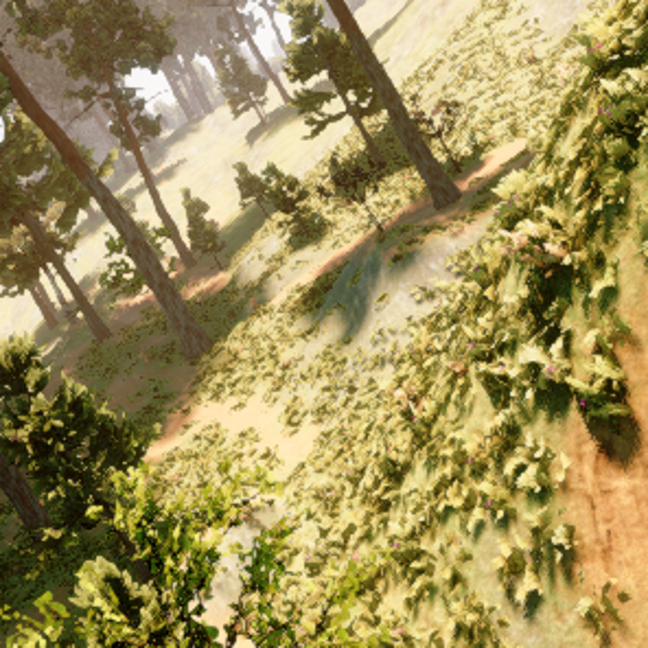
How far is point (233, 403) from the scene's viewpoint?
22.7 metres

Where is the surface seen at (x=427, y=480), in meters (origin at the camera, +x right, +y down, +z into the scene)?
(1.49, 2.37, 11.94)

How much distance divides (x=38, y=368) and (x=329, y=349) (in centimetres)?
873

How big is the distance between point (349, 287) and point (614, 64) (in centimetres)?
1346

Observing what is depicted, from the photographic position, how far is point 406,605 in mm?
11440

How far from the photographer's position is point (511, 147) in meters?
25.5

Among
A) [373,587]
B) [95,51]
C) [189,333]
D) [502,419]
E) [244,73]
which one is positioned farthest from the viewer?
[244,73]

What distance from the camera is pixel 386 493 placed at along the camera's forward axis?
13200 millimetres

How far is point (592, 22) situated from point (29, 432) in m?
12.4

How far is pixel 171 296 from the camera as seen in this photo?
28.8 metres

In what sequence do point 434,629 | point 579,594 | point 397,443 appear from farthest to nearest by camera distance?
1. point 397,443
2. point 434,629
3. point 579,594

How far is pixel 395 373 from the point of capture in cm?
1658

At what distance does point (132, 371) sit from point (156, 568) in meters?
24.7

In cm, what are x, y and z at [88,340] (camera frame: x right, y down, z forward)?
(-1392, 94, 3975)

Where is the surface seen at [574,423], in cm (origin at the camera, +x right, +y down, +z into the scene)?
(259, 100, 848)

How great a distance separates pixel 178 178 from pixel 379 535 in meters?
64.0

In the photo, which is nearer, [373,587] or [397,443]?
[373,587]

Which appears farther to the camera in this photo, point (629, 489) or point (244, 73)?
point (244, 73)

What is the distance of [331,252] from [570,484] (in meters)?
20.7

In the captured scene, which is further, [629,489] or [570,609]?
[570,609]

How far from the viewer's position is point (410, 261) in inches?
731

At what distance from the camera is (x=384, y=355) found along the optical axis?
57.2 ft

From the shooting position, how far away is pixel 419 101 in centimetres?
3522
